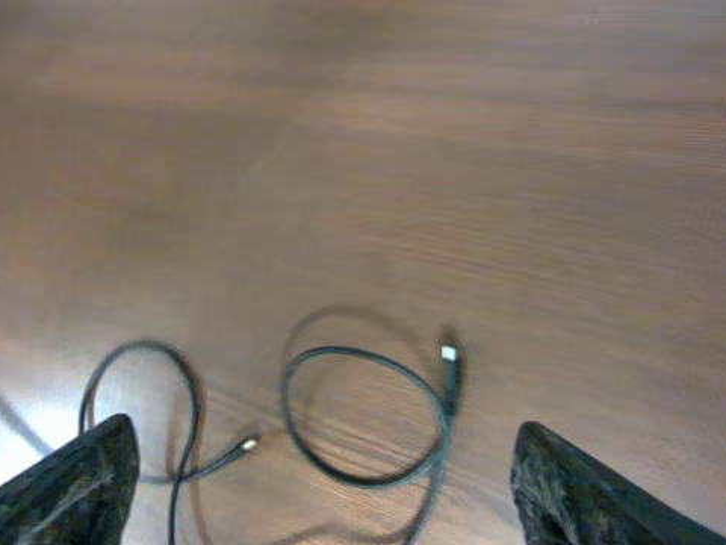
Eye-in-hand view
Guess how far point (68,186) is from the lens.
518 millimetres
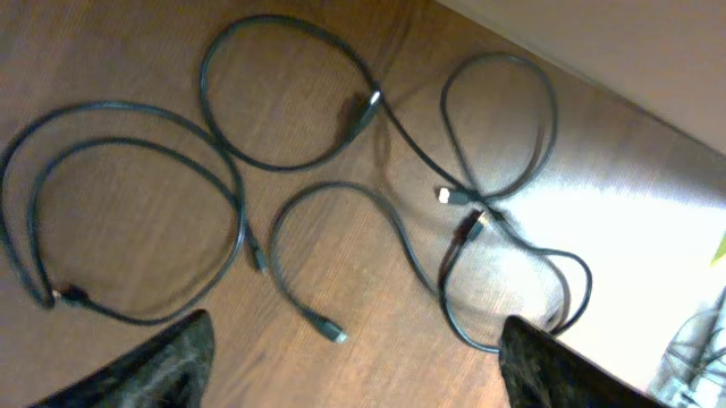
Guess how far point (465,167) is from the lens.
359 millimetres
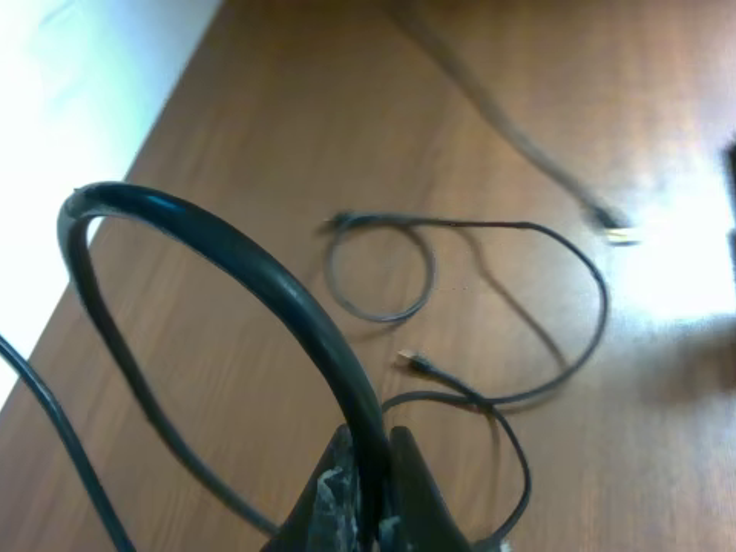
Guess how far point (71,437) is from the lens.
501 millimetres
